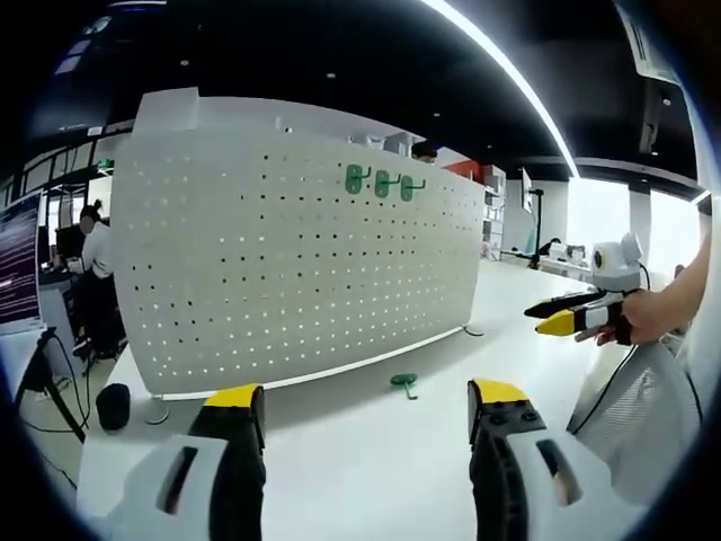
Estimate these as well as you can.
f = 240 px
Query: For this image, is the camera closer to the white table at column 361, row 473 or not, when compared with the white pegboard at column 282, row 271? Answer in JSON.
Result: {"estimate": true}
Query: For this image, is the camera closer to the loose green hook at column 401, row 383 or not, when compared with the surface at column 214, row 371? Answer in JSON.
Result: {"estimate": false}
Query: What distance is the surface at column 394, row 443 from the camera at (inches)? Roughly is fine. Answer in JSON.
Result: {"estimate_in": 10}
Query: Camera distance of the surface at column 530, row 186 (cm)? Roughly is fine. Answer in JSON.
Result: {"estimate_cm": 175}
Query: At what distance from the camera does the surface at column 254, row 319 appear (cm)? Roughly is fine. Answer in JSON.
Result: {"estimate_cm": 30}
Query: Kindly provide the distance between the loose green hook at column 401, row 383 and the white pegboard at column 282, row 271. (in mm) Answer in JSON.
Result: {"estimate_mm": 260}
